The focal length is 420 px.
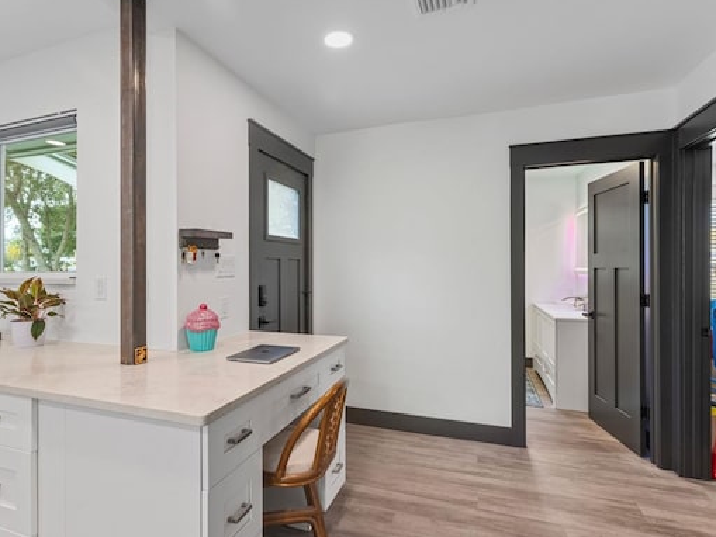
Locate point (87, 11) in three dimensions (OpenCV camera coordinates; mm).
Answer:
(-1295, -1230, 1879)

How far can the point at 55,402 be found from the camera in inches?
50.0

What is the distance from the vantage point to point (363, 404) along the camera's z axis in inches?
139

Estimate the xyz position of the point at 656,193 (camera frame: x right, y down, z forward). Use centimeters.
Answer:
(193, -49, 288)

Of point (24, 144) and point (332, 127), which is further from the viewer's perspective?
point (332, 127)

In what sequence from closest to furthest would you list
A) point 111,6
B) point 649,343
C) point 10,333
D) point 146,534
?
point 146,534
point 111,6
point 10,333
point 649,343

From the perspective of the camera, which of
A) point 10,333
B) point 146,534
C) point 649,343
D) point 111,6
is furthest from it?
point 649,343

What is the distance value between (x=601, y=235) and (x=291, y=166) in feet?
8.37

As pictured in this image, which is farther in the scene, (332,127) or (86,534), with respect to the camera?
(332,127)

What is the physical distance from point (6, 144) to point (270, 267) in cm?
179

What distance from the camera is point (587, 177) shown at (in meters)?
4.90

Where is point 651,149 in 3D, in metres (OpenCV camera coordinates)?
(1.91, -0.78, 2.89)

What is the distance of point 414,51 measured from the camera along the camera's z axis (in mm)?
2260

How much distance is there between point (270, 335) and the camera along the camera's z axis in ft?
8.02

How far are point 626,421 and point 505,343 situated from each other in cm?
100

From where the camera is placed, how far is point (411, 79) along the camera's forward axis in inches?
103

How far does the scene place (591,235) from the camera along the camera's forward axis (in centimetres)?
375

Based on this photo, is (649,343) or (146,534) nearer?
(146,534)

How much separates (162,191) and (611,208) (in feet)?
10.6

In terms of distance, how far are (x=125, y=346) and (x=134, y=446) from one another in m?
0.61

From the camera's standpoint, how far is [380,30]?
2042 millimetres

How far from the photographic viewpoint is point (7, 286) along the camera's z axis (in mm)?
2319

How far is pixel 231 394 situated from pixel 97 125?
166 cm
